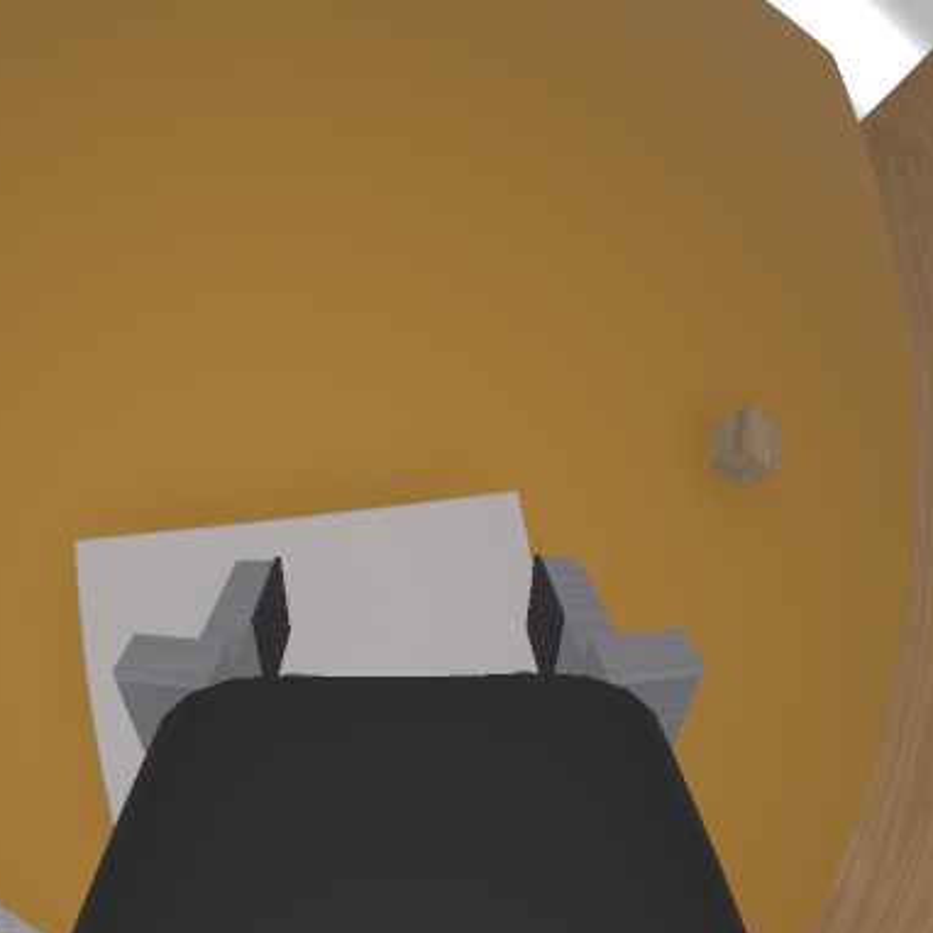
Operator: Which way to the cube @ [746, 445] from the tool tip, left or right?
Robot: right
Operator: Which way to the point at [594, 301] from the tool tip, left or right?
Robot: right
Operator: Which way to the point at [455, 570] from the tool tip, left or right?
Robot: right
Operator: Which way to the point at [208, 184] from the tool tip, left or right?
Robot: left
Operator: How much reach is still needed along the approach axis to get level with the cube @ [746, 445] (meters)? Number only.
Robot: 0.125
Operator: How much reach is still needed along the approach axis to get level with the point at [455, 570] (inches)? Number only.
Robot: 1.5
